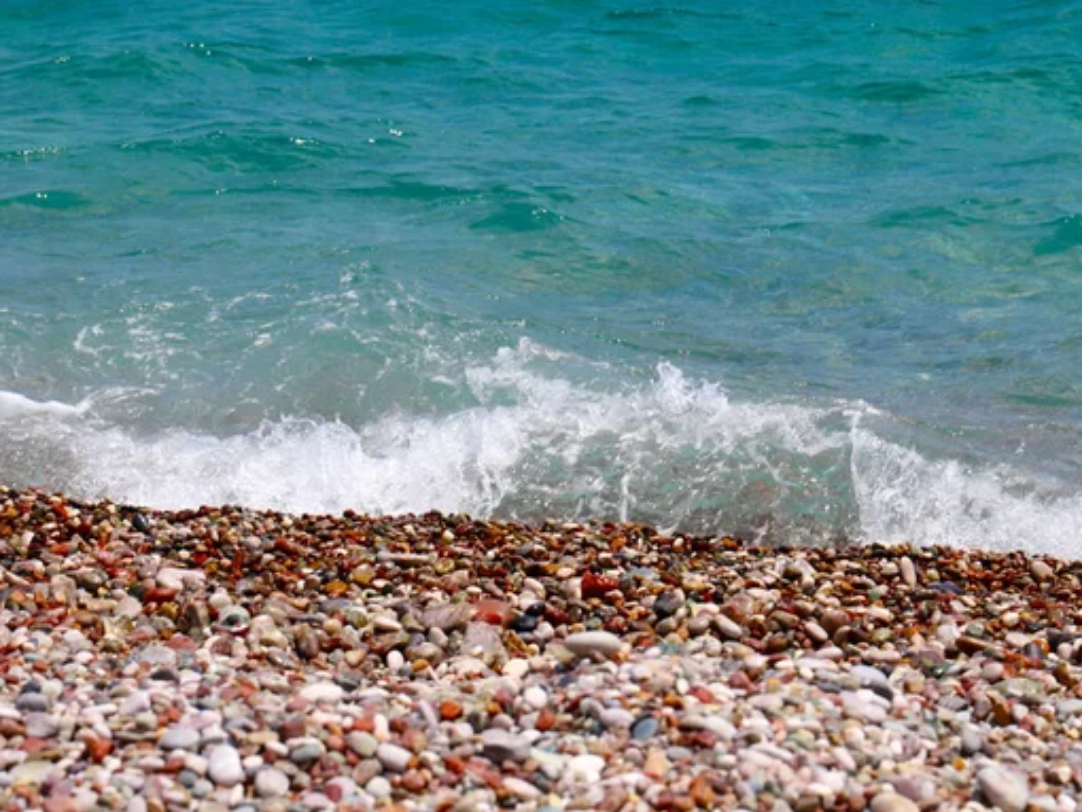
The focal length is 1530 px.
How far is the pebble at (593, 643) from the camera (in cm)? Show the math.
Endpoints: (563, 642), (623, 644)
Actual size ≈ 21.5 cm
Apparent size = √((623 - 563)² + (644 - 642)²) = 60 px
Depth = focal length × actual size / apparent size = 1530 × 21.5 / 60 = 548.2 cm
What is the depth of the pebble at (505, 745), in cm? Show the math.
Endpoints: (480, 744), (531, 744)
Actual size ≈ 14.9 cm
Apparent size = 531 - 480 = 51 px
Depth = focal length × actual size / apparent size = 1530 × 14.9 / 51 = 447.0 cm
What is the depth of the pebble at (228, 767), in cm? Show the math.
Endpoints: (225, 743), (225, 786)
Actual size ≈ 12.3 cm
Apparent size = 786 - 743 = 43 px
Depth = focal length × actual size / apparent size = 1530 × 12.3 / 43 = 437.7 cm
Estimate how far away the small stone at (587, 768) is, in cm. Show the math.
Endpoints: (565, 768), (604, 768)
Actual size ≈ 11.3 cm
Apparent size = 604 - 565 = 39 px
Depth = focal length × actual size / apparent size = 1530 × 11.3 / 39 = 443.3 cm
